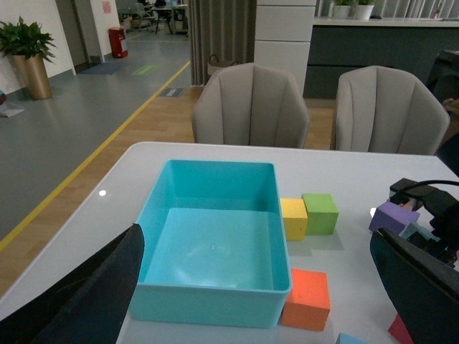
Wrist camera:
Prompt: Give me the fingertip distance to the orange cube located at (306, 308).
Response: 34.5 cm.

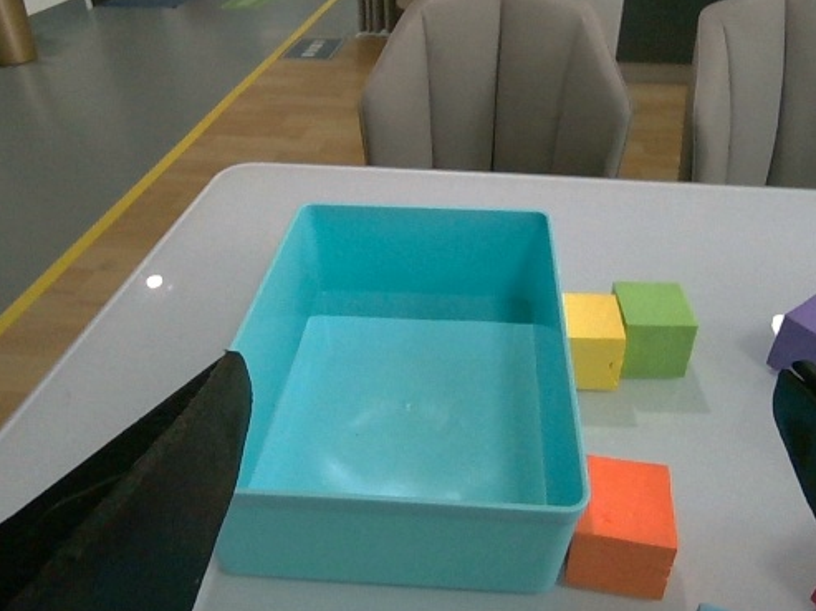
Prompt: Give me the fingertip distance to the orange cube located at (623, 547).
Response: 34.7 cm.

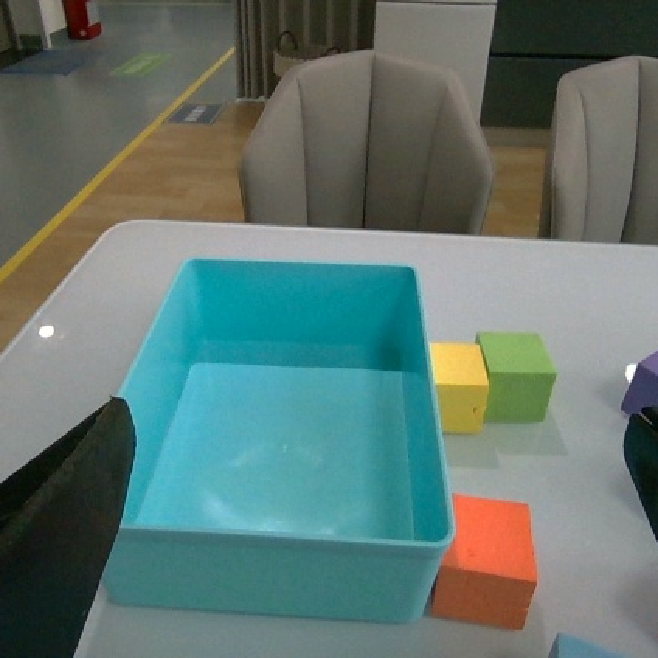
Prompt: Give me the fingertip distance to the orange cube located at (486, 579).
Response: 34.7 cm.

